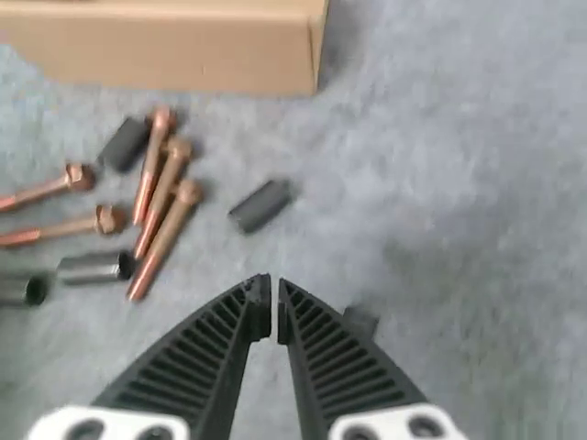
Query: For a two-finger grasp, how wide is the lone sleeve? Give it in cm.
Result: Probably around 1.7 cm.
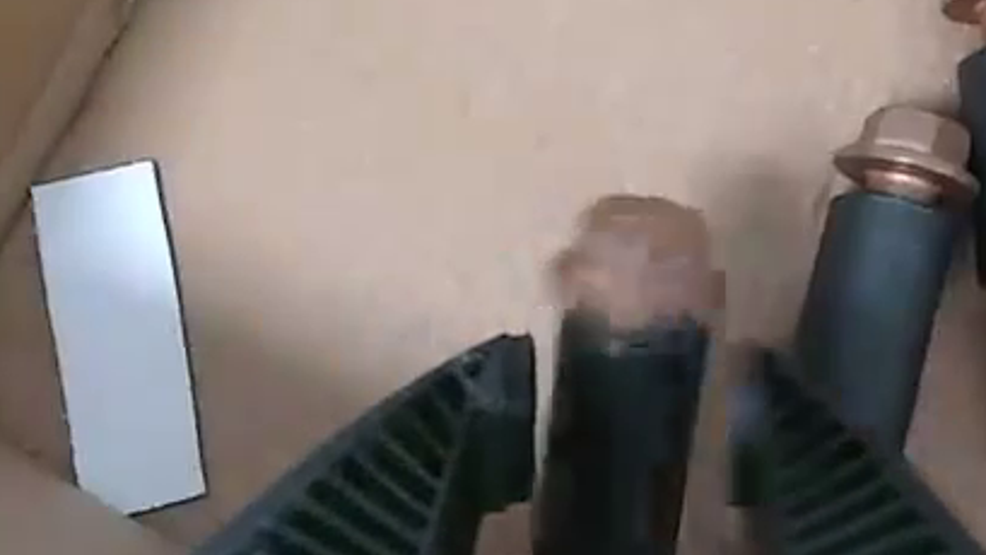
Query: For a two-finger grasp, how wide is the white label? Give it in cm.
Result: Probably around 1.8 cm.
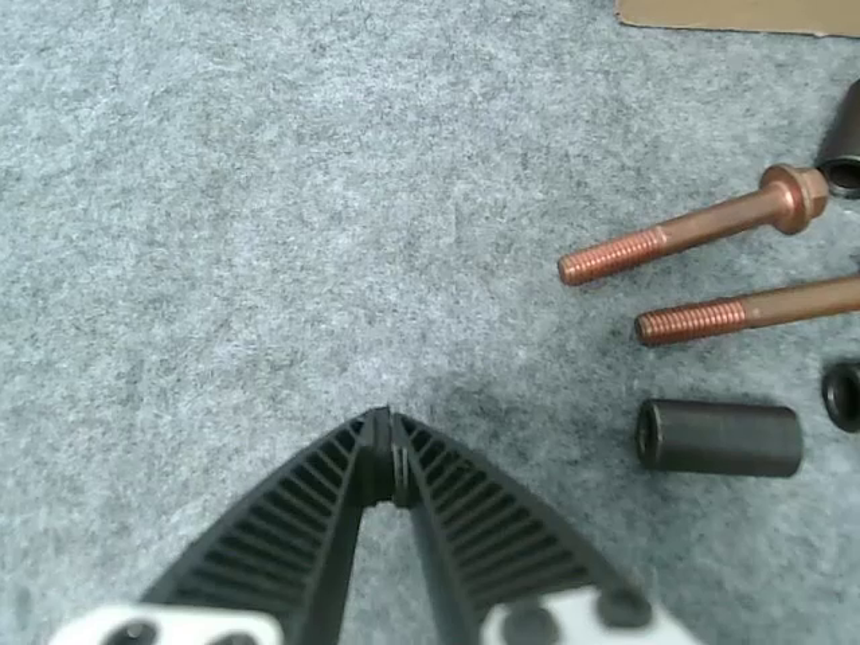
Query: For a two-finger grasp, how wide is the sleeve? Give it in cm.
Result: Probably around 1.7 cm.
